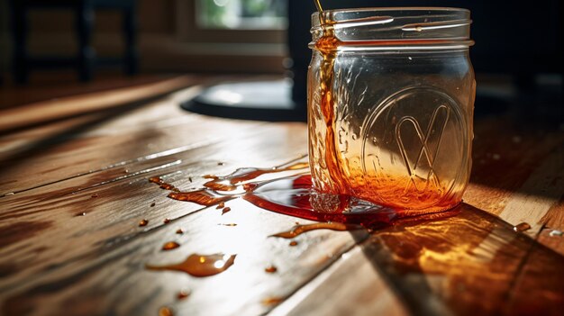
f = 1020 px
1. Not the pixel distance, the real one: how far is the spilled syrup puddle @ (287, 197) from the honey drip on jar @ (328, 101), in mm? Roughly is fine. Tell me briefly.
I'd say 56 millimeters.
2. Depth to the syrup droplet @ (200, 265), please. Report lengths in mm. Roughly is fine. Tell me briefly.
438 millimeters.
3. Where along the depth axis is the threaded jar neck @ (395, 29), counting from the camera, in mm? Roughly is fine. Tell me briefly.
The depth is 494 millimeters.
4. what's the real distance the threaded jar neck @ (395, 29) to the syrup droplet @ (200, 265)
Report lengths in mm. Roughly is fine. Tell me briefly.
About 152 millimeters apart.
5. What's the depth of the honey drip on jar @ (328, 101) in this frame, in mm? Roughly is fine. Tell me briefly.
Maybe 526 millimeters.
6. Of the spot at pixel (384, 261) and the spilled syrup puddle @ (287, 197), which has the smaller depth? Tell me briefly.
The spot at pixel (384, 261), it seems.
